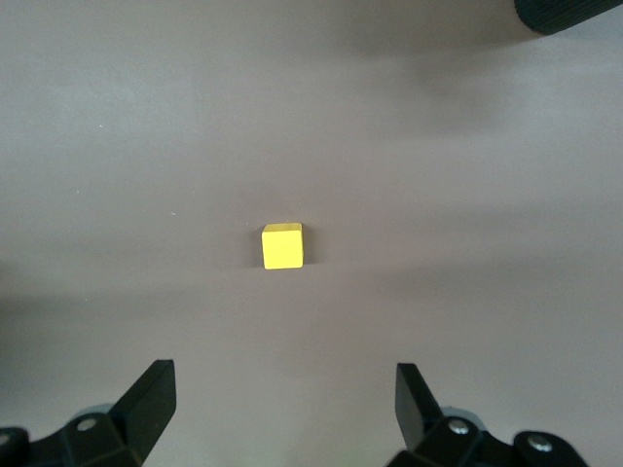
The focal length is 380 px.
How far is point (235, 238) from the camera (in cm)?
52.8
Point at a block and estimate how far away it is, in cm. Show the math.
Position in the image: (281, 244)
Edges: (282, 223), (282, 269)
Span in pixels = 269 − 223 = 46 px
Physical span ≈ 6.1 cm
Depth = focal length × physical span / span in pixels = 380 × 6.1 / 46 = 50.4 cm
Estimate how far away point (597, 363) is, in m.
0.58
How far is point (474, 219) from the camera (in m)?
0.52
